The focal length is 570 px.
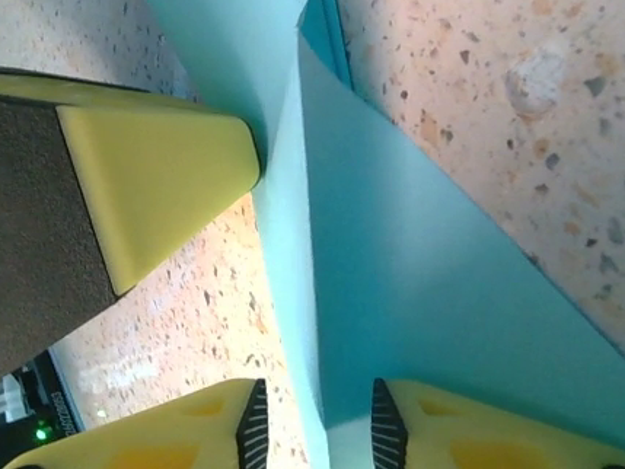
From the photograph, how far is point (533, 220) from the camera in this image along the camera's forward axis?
75mm

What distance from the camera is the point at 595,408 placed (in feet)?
0.24

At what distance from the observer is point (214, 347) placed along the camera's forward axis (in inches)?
6.57

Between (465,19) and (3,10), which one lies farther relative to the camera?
(3,10)

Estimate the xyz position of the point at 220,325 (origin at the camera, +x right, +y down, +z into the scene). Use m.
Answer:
(-0.026, 0.025, 0.162)

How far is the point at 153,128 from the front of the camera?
10.2 cm

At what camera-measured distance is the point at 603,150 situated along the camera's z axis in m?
0.07

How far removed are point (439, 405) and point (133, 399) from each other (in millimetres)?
198

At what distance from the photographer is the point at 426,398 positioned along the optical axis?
8.2 centimetres

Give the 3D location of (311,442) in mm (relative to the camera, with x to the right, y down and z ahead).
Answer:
(0, 46, 131)

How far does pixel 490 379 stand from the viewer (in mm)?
84

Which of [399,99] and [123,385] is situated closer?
[399,99]

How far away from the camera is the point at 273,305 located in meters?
0.14

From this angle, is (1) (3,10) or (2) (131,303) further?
(1) (3,10)

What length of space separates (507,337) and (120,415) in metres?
0.23

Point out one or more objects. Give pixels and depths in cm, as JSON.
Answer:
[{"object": "paper", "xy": [427, 262], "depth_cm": 9.0}]

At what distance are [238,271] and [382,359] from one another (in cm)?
5.6

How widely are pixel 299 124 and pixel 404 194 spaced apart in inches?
1.01
